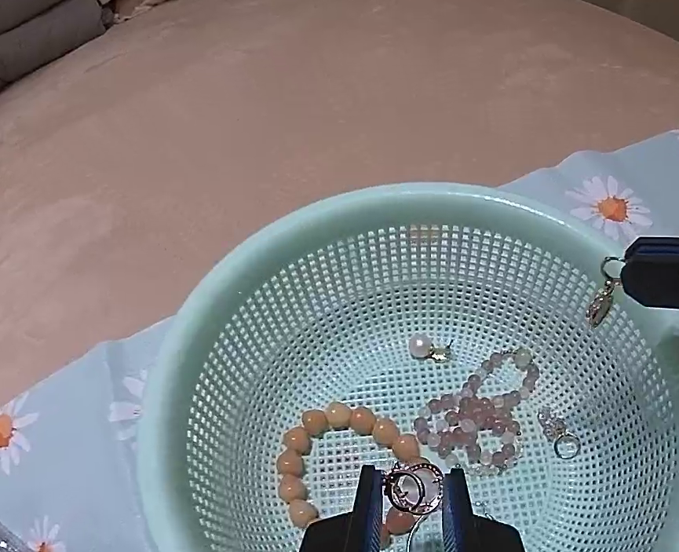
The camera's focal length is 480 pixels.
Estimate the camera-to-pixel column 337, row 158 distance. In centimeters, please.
36.8 centimeters.
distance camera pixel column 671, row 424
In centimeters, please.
14.1 centimeters.
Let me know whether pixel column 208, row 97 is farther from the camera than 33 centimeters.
Yes.
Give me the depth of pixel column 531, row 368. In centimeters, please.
22.4 centimeters.
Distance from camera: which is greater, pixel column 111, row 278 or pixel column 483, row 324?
Pixel column 111, row 278.
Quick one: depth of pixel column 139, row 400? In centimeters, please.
24.3 centimeters.
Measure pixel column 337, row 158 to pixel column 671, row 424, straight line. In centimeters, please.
29.5 centimeters.
